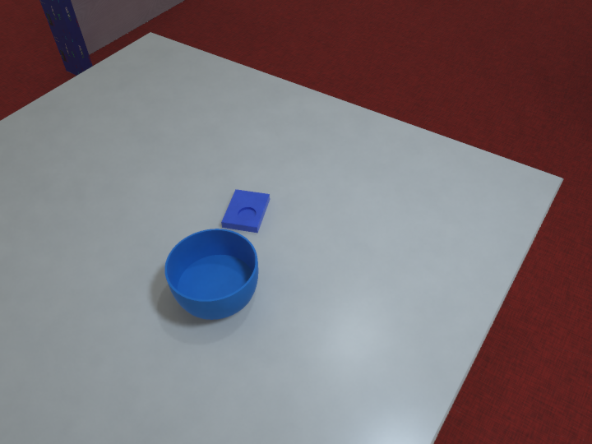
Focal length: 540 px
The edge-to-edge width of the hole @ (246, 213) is 2.4 cm.
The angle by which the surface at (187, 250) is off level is 86°.
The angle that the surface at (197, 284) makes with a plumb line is 90°.
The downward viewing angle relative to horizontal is 47°.
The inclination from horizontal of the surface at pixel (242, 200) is 0°.
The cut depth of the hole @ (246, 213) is 0.4 cm.
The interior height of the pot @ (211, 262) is 4.1 cm.
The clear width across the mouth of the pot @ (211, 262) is 10.0 cm.
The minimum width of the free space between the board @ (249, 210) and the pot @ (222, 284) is 4.2 cm.
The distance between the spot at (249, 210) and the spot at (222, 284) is 12.3 cm.
